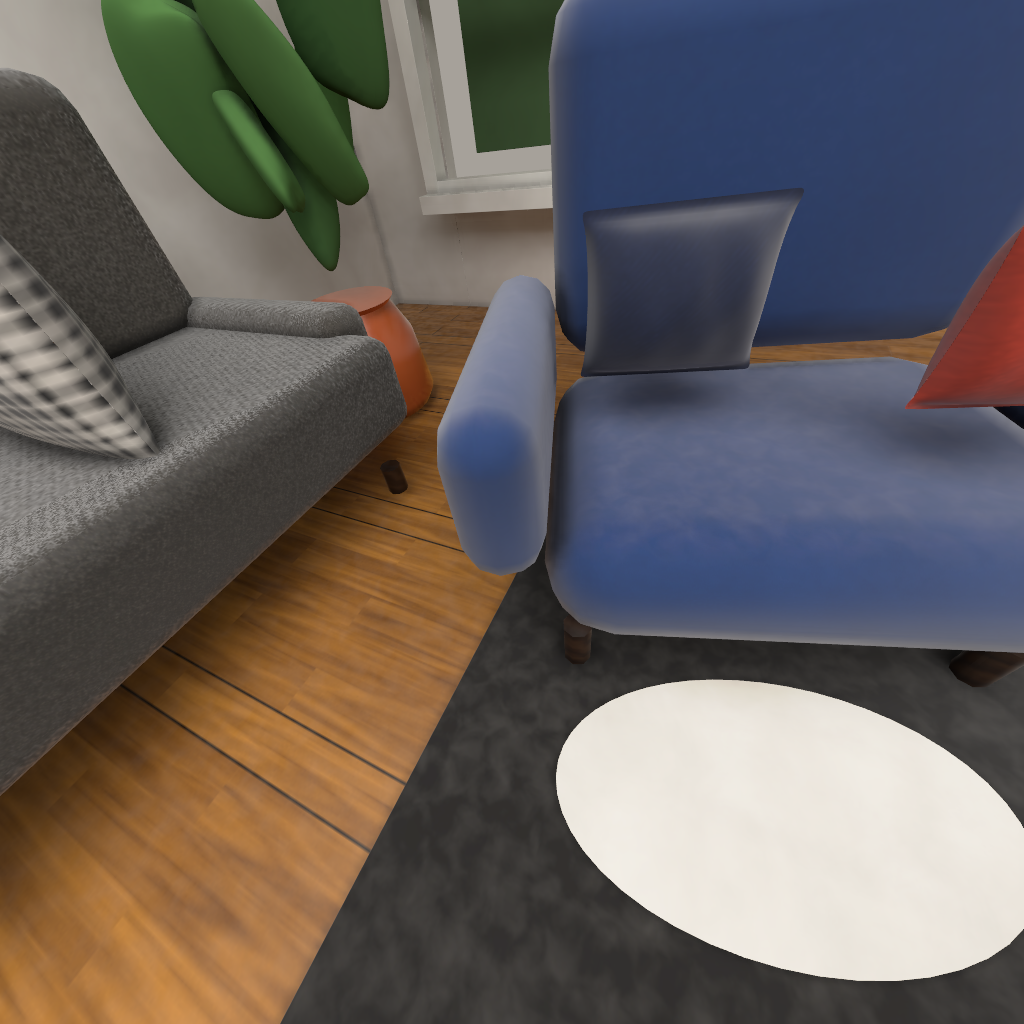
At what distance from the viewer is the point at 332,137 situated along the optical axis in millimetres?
1081

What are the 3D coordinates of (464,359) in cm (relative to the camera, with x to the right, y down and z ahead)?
(-25.1, -80.4, 213.6)

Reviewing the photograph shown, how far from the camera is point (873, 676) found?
81.1cm

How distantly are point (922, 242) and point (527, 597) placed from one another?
1.016 metres

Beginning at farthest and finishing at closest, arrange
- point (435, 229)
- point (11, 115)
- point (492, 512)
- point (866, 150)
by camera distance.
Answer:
point (435, 229)
point (11, 115)
point (866, 150)
point (492, 512)

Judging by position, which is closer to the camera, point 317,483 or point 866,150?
point 866,150

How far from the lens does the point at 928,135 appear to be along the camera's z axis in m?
0.614

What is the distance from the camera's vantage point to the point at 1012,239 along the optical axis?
0.448 metres

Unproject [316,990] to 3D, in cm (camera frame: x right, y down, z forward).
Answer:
(-28.5, 69.8, 59.1)

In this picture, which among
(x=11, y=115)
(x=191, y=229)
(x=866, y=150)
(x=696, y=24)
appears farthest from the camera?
(x=191, y=229)

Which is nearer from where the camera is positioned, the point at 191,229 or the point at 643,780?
the point at 643,780

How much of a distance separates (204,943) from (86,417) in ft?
2.927

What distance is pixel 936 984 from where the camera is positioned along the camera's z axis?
0.536m

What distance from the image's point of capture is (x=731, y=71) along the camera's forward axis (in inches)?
23.25

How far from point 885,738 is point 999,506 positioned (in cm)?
44.4

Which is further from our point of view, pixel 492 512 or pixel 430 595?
pixel 430 595

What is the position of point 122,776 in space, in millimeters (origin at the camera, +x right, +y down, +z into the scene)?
(-814, 552, 846)

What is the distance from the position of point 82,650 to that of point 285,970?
0.594m

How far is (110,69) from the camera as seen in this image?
143.2cm

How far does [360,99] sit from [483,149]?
1479 millimetres

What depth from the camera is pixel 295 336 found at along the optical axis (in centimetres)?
118.2

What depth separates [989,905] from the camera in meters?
0.574

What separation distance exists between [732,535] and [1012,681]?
0.724 metres
